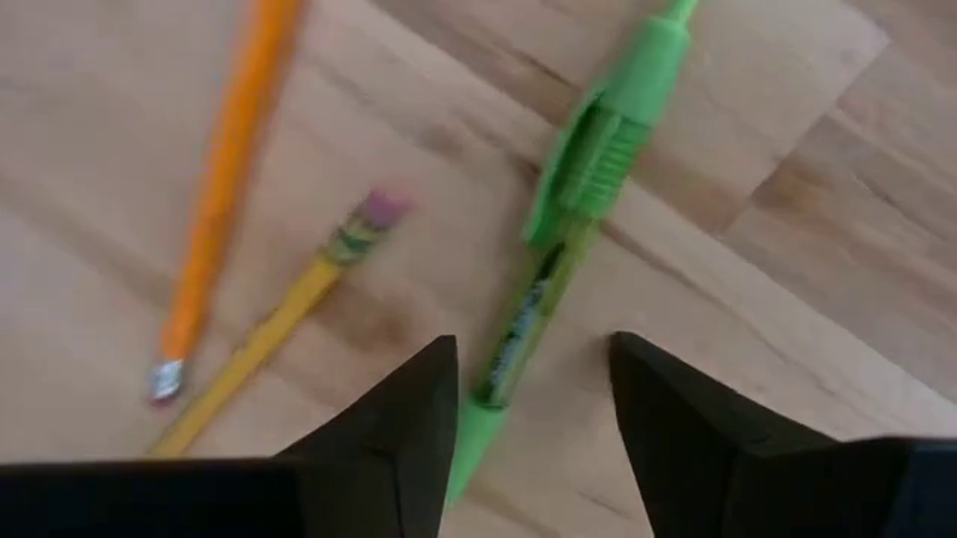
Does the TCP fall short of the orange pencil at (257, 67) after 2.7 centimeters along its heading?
Nope.

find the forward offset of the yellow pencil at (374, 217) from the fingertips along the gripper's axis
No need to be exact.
1 centimeter.

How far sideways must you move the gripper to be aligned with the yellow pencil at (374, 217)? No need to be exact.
Left: 4 centimeters.

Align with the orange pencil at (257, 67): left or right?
Left.

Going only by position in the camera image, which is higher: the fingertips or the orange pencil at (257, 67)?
The orange pencil at (257, 67) is higher in the camera image.

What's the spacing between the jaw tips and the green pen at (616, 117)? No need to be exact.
5 centimeters.

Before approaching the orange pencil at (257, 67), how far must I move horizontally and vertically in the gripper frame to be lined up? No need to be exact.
It's 6 centimeters left and 6 centimeters up.

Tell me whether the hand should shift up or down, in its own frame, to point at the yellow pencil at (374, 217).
Move up.

